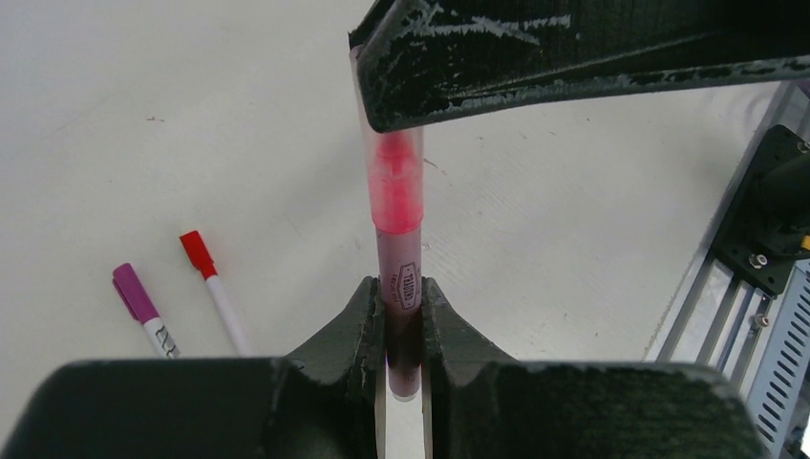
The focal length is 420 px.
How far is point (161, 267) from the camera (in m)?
0.277
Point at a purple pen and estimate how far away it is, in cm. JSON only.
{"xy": [138, 305], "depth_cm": 25.9}
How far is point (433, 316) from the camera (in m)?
0.103
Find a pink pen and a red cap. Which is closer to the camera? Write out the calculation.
Pink pen: pixel (394, 147), depth ~ 9.0 cm
Red cap: pixel (192, 243), depth ~ 27.5 cm
Comparison: 9.0 < 27.5
Closer: pink pen
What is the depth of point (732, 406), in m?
0.031
